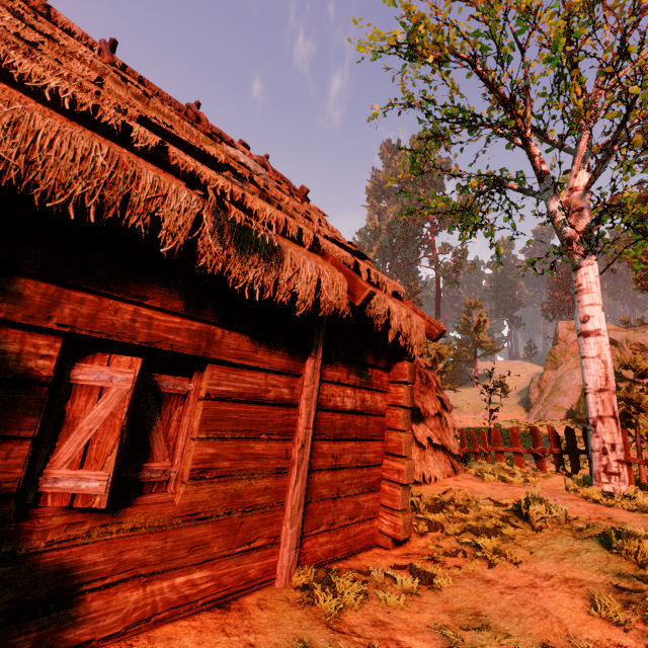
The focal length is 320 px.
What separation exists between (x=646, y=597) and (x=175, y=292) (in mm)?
5320

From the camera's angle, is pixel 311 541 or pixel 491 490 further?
pixel 491 490

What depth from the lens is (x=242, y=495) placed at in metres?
3.31

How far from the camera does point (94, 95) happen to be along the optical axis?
11.2 feet

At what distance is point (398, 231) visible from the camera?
238 feet

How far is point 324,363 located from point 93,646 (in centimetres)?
315

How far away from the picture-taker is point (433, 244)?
235ft

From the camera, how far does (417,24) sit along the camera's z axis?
7.95 meters

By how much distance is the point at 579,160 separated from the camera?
8695mm

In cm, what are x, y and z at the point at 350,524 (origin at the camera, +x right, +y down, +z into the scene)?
(37, 276, 444)

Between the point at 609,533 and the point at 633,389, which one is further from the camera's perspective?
the point at 633,389

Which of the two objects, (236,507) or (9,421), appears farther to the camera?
(236,507)

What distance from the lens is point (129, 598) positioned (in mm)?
2551

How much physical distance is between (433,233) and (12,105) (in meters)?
77.4

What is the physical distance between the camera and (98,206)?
2.61m

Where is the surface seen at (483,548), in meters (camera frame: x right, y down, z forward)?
(2.09, 2.94, 4.25)

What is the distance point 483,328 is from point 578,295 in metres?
51.5

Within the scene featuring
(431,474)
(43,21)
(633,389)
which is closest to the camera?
(43,21)

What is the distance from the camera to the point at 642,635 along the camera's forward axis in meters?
2.74

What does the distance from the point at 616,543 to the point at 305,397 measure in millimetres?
4010

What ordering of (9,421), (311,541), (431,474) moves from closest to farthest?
(9,421)
(311,541)
(431,474)

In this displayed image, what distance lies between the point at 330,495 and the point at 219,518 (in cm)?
157

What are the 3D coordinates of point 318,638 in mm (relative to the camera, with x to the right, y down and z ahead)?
(-47, 2680, 2762)
